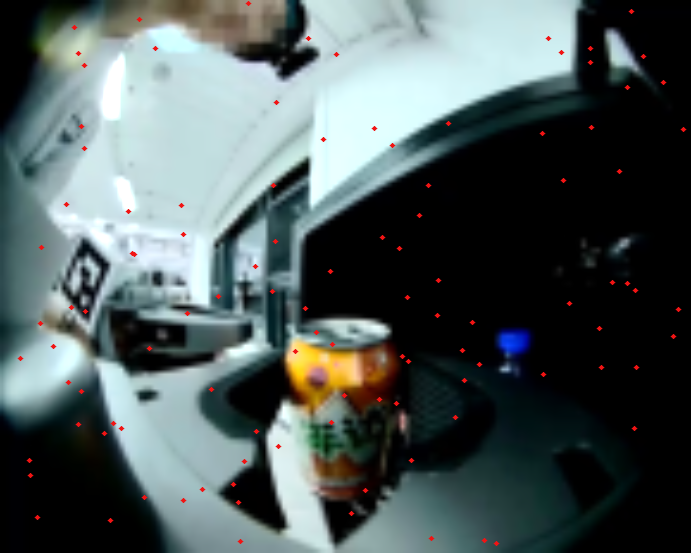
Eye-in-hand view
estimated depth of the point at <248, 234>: 2.2m
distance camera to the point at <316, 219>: 0.2m
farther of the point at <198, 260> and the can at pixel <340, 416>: The point at <198, 260>
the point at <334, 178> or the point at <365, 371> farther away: The point at <334, 178>
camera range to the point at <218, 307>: 2.7m
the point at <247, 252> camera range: 2.3m
